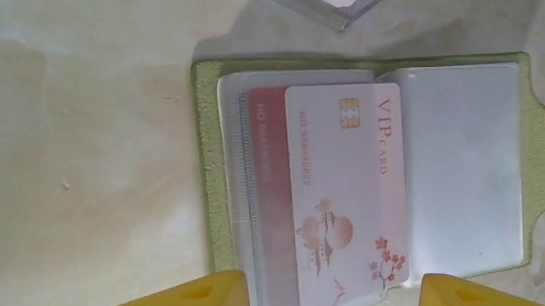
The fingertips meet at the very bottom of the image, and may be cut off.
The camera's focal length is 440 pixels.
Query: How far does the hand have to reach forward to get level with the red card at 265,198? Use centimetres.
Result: Approx. 5.7cm
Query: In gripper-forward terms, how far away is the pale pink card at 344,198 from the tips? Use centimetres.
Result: Approx. 7.2cm
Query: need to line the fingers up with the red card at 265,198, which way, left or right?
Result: Left
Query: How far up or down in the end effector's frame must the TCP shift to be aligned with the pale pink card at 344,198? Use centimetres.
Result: 2.4cm down
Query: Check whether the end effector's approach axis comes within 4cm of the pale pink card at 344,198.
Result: Yes
